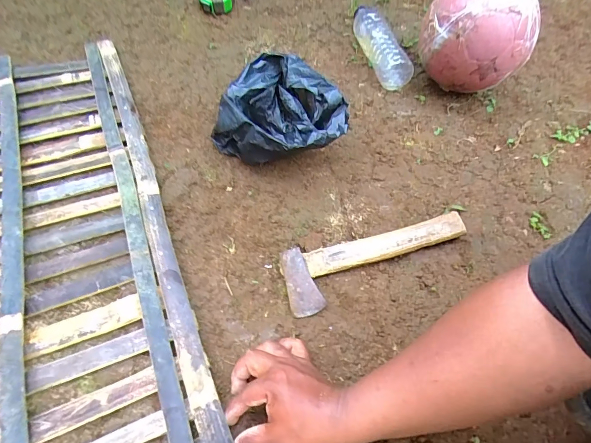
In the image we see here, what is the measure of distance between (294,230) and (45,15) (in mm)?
812

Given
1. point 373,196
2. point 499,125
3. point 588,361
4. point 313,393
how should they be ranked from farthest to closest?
1. point 499,125
2. point 373,196
3. point 313,393
4. point 588,361

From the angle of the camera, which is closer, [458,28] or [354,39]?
[458,28]

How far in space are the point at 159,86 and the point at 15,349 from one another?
519 mm

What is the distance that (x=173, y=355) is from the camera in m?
0.428

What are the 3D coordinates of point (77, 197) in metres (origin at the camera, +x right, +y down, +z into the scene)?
(-0.334, -0.036, 0.564)

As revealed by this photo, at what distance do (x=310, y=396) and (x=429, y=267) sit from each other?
0.257m

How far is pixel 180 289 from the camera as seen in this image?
464 mm

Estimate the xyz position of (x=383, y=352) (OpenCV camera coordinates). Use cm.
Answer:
(10.9, 16.3, 45.8)

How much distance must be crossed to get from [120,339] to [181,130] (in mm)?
374

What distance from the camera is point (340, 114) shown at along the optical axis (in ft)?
1.867

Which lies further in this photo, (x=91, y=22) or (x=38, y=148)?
(x=91, y=22)

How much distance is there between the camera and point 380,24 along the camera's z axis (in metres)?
0.747

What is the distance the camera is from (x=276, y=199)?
57.9 centimetres

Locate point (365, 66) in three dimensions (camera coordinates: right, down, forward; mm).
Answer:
(147, -326, 776)

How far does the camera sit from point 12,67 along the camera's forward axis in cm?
68.8

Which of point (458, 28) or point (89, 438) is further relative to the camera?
point (458, 28)

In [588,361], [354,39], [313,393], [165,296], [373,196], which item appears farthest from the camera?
[354,39]

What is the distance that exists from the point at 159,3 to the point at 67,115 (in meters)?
0.424

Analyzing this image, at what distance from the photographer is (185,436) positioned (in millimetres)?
378

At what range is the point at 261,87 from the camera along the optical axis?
1.997 feet

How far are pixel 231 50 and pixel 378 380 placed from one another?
711 millimetres

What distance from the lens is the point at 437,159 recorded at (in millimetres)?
632
